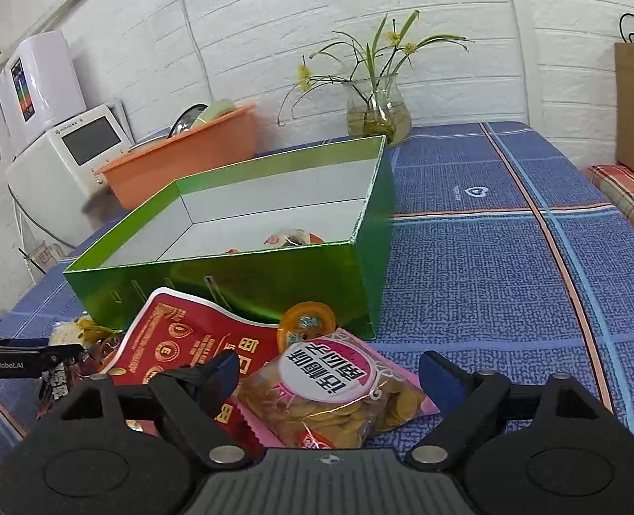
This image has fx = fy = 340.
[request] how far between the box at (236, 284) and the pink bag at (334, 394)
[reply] 9.9 cm.
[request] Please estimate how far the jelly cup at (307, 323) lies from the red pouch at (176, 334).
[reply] 7.6 cm.
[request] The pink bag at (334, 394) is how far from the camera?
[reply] 13.0 cm.
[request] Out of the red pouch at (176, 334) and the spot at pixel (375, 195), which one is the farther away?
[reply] The spot at pixel (375, 195).
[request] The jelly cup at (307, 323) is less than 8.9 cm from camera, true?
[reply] No.
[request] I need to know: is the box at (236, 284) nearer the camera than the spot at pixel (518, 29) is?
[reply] Yes.
